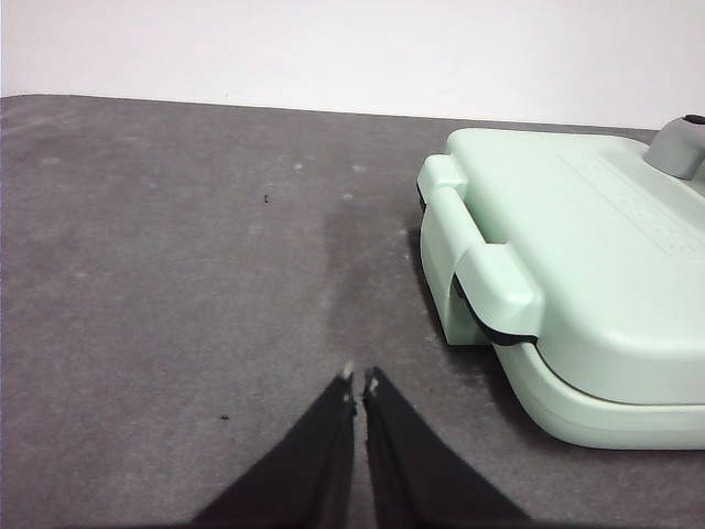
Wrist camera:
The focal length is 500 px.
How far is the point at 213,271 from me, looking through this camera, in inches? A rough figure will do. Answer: 14 inches
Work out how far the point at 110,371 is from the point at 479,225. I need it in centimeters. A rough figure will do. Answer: 22 centimeters
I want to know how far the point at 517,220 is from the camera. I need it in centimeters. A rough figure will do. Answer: 27 centimeters
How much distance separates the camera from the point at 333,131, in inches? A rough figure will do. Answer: 25 inches
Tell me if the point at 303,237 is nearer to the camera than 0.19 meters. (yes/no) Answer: No
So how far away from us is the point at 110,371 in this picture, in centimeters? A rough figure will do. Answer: 27 centimeters
